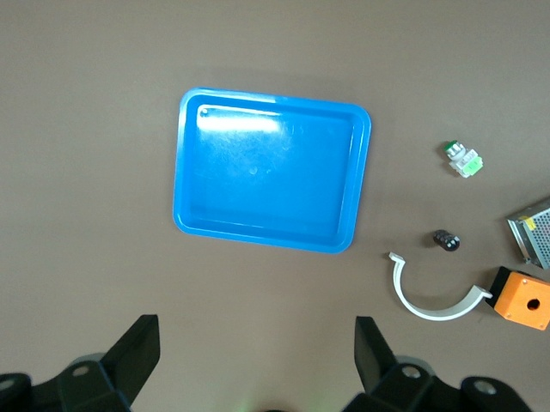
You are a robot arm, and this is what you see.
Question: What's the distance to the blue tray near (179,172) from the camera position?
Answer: 60.6 centimeters

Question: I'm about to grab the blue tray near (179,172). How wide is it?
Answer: 33.7 centimeters

